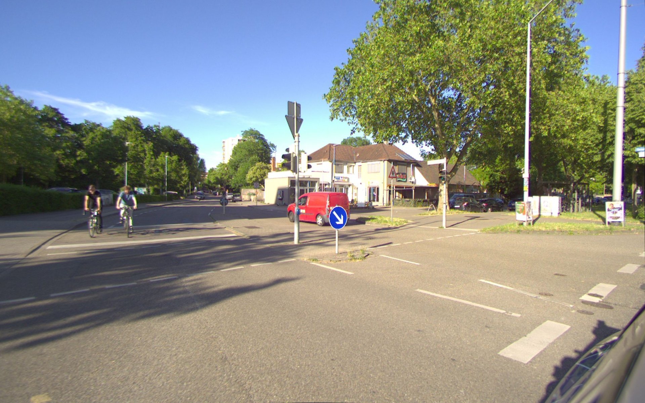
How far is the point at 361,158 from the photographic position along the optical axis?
52538mm

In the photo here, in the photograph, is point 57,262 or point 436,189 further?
point 436,189

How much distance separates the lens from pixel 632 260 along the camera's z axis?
8.09 metres

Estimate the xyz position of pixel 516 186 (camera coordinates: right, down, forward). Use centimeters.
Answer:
(3506, -181, 5895)

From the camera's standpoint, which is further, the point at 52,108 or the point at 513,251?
the point at 52,108

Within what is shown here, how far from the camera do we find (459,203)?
29407mm

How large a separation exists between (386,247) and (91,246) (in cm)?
852

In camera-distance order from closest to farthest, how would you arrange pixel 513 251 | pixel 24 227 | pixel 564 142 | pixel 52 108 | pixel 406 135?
pixel 513 251 → pixel 24 227 → pixel 564 142 → pixel 406 135 → pixel 52 108

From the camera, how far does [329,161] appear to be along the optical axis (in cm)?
5113

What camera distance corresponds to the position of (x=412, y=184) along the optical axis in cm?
4508

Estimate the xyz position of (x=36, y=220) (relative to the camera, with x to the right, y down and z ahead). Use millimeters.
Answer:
(-13120, 1006, 15506)

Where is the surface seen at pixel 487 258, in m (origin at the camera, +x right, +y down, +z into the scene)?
(4.12, 1.43, 8.12)

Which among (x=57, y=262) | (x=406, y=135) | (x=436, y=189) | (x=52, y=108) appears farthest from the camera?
(x=52, y=108)

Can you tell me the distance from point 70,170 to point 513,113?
234 ft

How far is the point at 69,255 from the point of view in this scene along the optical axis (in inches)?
324

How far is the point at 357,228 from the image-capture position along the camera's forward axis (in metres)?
15.4

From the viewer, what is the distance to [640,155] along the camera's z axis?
69.3 feet

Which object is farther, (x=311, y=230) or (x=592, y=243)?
(x=311, y=230)

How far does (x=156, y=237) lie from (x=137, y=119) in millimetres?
67145

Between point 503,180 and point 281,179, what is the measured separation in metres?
42.7

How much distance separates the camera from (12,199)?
18.0 meters

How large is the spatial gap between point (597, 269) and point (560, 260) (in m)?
0.90

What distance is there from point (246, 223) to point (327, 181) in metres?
34.6
